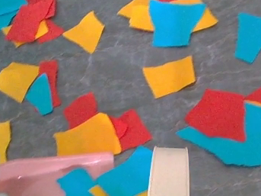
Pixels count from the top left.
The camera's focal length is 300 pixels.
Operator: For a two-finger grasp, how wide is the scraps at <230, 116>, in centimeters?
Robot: 5.6 cm
